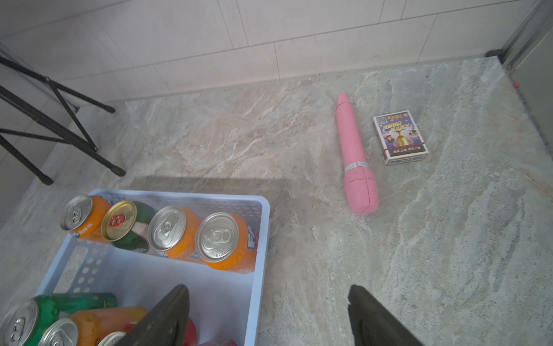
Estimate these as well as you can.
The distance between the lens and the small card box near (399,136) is 13.0 inches.
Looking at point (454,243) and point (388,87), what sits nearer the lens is point (454,243).
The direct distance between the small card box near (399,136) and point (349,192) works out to 5.4 inches.
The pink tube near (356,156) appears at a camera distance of 12.3 inches.
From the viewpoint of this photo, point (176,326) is 3.0 inches away.
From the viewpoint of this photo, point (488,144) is 12.3 inches away.
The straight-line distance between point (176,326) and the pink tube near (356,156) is 12.1 inches.
